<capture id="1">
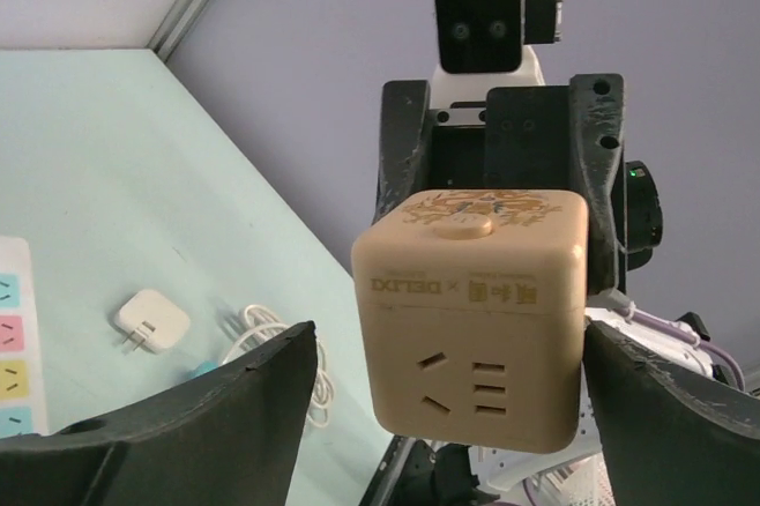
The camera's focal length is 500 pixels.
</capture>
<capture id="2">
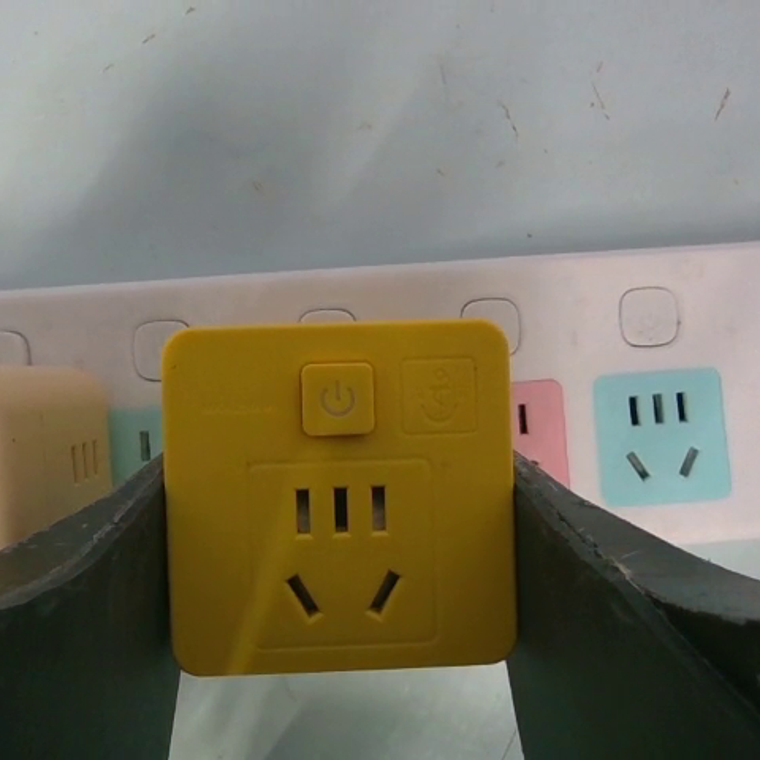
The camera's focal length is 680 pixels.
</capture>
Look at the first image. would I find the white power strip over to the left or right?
left
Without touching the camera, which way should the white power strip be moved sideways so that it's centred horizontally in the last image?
left
